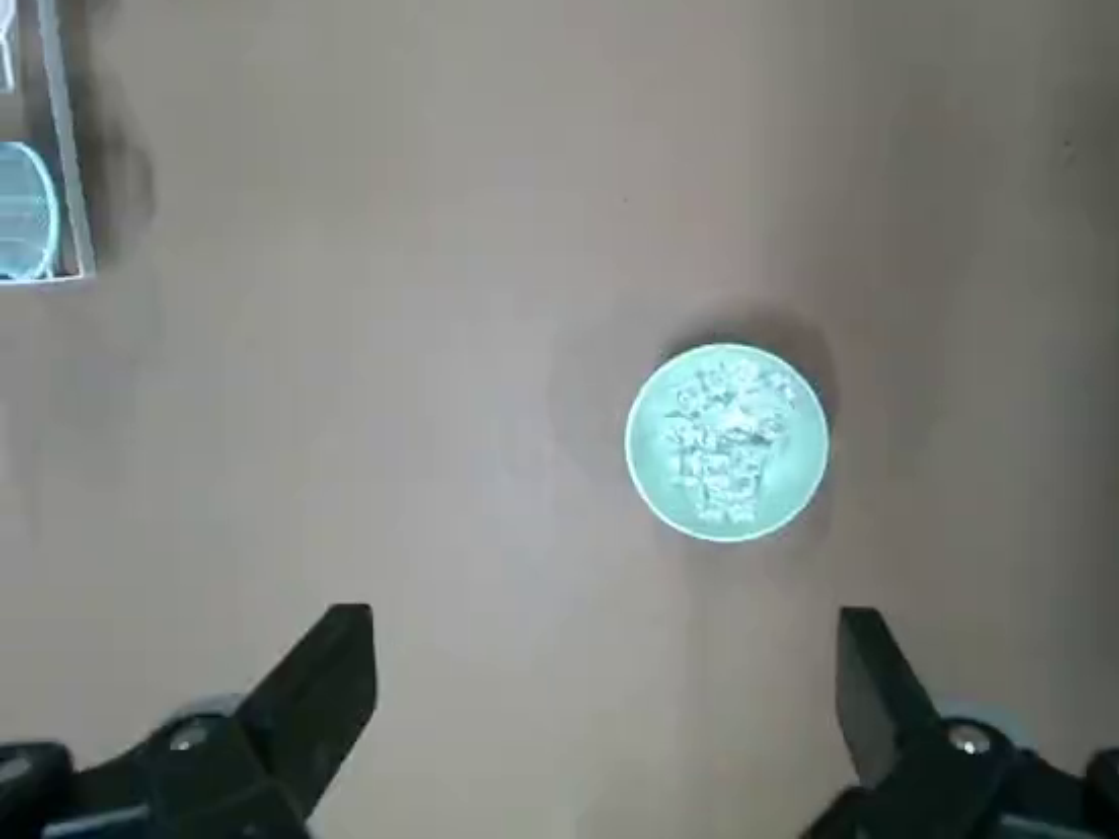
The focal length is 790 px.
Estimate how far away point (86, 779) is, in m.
0.097
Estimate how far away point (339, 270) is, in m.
0.590
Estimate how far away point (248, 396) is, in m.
0.602
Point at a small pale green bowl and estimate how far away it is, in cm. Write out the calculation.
Pixel: (795, 473)
Opposite edges: (625, 442), (828, 442)
Apparent span = 828 - 625 = 203 px
Physical span ≈ 14.1 cm
Depth = focal length · physical span / apparent span = 790 · 14.1 / 203 = 54.9 cm
